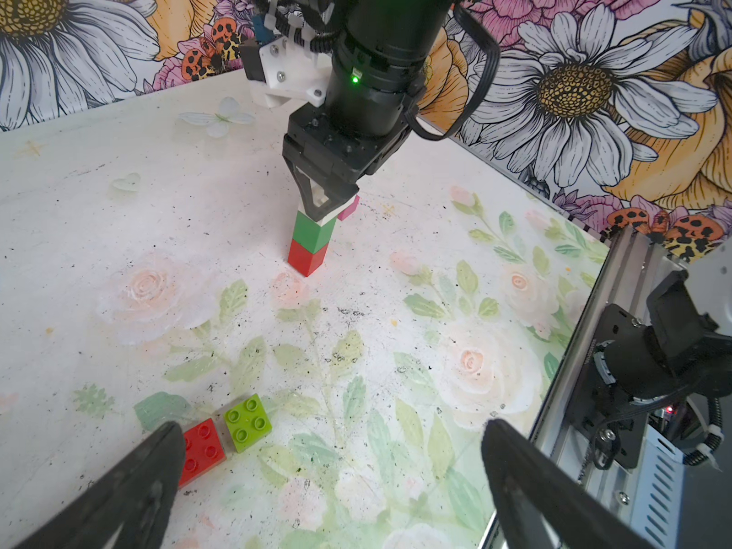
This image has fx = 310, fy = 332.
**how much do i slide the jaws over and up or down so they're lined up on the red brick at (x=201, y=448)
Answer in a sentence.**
The planar move that aligns the end effector with the red brick at (x=201, y=448) is 108 mm to the left and 146 mm down.

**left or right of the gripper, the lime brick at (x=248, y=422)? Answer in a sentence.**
The side of the gripper that the lime brick at (x=248, y=422) is on is the left.

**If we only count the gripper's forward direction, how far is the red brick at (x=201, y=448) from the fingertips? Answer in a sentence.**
Looking down the gripper's axis, the fingertips are behind the red brick at (x=201, y=448) by 96 mm.

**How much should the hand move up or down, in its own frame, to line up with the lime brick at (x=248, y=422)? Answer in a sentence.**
For the arm to point straight at the lime brick at (x=248, y=422), its up/down shift in gripper coordinates is 142 mm down.

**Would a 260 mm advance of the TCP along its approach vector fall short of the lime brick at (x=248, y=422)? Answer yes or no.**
No

